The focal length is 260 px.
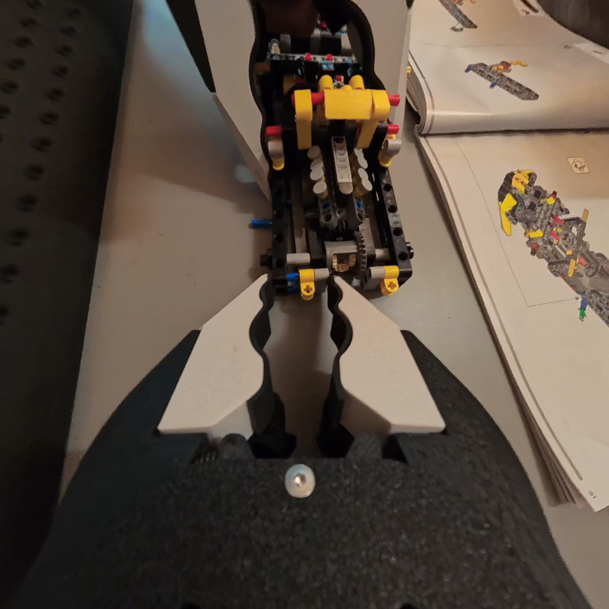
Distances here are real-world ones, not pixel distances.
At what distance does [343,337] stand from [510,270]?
6.16 inches

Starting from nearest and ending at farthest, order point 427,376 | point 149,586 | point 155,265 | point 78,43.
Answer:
point 149,586, point 427,376, point 155,265, point 78,43

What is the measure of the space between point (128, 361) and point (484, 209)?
0.26m

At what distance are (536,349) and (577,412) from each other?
0.133 feet

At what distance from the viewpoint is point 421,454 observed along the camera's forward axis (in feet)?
0.19

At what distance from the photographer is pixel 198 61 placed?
0.12 metres

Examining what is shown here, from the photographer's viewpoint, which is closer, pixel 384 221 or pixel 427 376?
pixel 427 376

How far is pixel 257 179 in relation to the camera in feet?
0.55

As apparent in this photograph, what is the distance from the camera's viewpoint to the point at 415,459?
5.6 centimetres

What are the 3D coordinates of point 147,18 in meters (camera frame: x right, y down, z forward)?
(-0.140, -0.256, 0.229)

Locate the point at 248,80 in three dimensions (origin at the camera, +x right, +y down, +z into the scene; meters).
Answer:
(-0.028, -0.114, 0.130)

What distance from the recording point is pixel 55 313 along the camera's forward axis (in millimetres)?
132

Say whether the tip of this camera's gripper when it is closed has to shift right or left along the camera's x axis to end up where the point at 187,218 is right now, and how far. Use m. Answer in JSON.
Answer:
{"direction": "left", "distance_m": 0.078}

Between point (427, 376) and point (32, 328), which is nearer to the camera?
point (427, 376)

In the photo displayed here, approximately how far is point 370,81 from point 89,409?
231mm

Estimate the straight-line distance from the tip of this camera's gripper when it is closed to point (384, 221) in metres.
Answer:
0.06

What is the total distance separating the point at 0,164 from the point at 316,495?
22.8 centimetres

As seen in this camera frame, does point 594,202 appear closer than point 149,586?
No

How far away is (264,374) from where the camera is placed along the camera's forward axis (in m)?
0.08

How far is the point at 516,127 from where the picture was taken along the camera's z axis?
0.706 ft

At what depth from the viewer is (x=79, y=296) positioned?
142 mm

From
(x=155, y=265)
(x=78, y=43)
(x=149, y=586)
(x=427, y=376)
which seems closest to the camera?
(x=149, y=586)

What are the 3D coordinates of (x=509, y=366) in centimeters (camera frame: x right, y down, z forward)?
(12.7, 3.8, 15.9)

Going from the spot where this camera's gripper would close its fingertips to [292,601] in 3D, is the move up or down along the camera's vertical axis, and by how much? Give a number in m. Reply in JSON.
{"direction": "down", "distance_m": 0.058}

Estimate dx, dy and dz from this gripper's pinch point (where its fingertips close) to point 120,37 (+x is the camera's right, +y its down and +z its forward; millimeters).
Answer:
(-150, -202, 56)

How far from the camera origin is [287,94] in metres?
0.17

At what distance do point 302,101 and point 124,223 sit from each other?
5.20 inches
